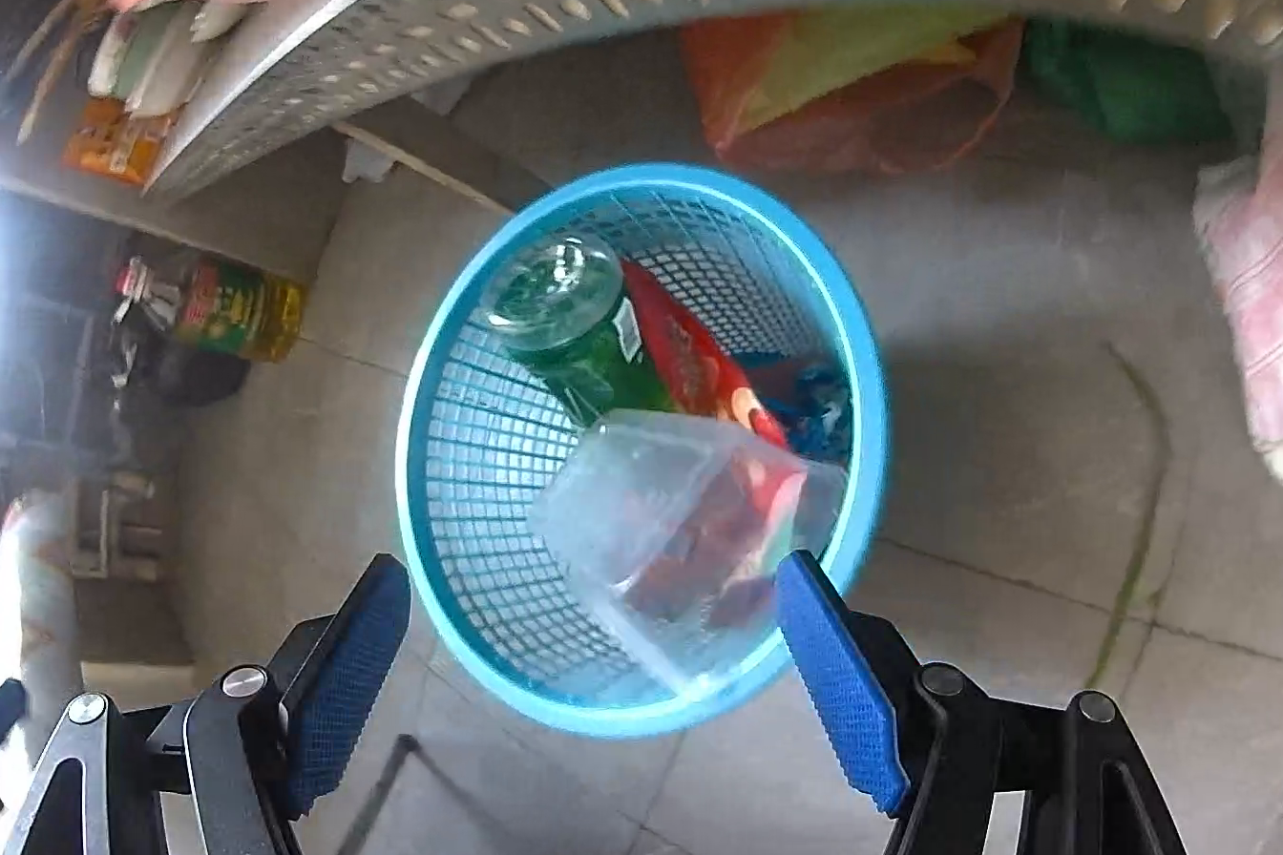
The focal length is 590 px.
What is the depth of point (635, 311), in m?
0.27
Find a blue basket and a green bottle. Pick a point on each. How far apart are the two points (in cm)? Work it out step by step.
Blue basket: at (485, 435), depth ≈ 34.9 cm
Green bottle: at (559, 310), depth ≈ 26.1 cm
Difference across the image ≈ 7.8 cm
Depth difference = 34.9 - 26.1 = 8.8 cm
Total distance = sqrt(difference across the image^2 + depth difference^2) = sqrt(7.8^2 + 8.8^2) = 11.8 cm
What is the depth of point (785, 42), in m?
0.30
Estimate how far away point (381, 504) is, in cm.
67.5
